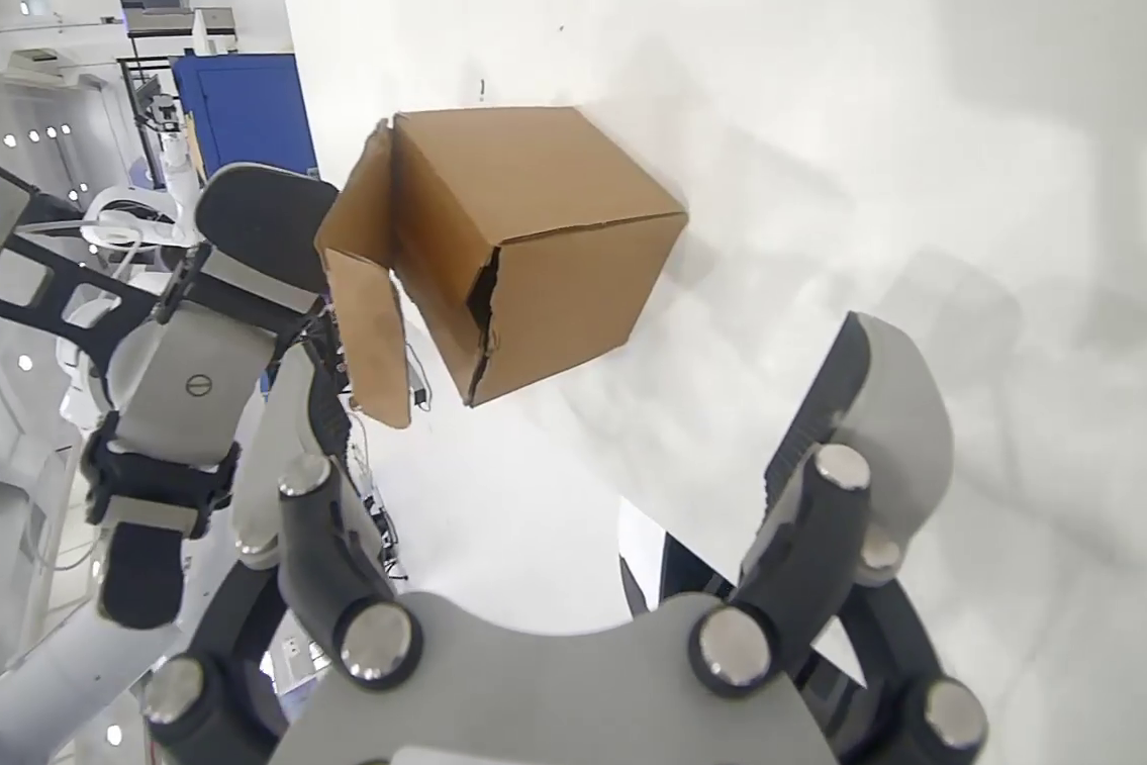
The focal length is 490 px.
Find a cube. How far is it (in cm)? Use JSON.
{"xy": [535, 249], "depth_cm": 14.8}
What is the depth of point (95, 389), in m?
0.22
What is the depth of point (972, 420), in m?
0.13
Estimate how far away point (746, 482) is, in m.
0.20
